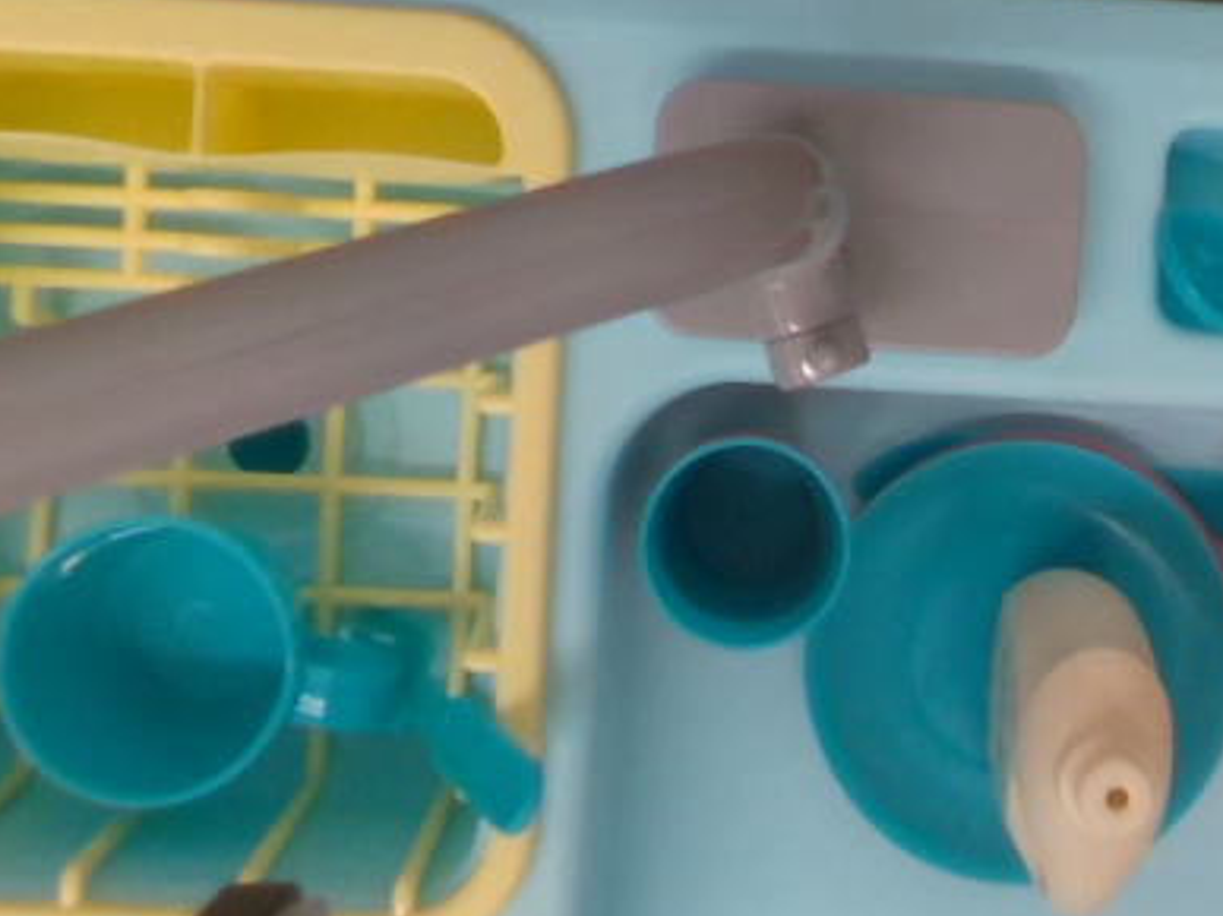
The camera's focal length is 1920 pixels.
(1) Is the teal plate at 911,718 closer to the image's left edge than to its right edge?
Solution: no
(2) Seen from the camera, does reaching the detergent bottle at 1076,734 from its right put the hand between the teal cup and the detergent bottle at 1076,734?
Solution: no
